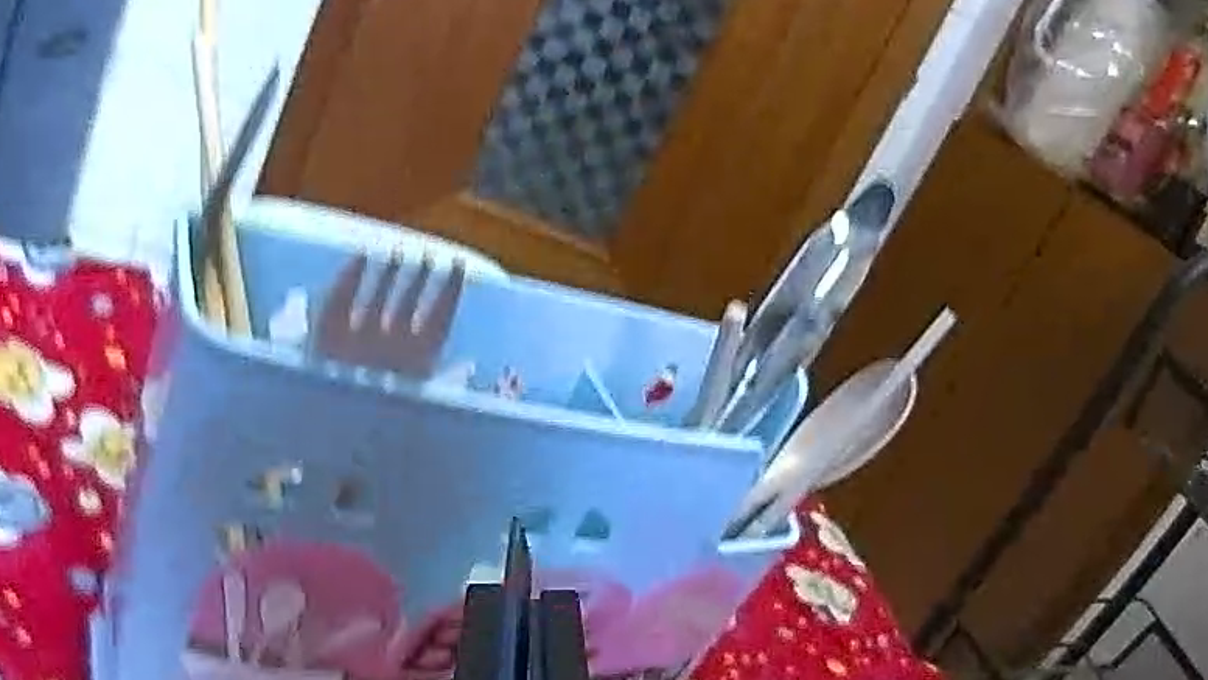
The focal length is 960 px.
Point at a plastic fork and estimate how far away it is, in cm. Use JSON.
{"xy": [398, 327], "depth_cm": 18.4}
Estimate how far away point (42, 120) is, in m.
1.164
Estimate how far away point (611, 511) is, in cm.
23.3
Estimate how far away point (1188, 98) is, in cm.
93.2
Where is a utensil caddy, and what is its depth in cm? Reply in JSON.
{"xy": [313, 517], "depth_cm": 20.6}
